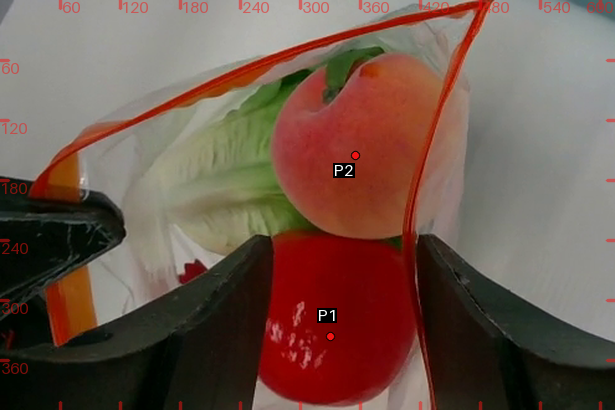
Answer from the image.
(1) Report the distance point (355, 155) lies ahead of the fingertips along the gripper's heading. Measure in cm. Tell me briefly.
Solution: Something like 3.7 centimeters.
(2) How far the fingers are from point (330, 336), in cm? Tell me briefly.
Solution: roughly 4.9 centimeters
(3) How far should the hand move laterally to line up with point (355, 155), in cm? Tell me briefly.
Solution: Roughly 0.4 centimeters right for point (355, 155).
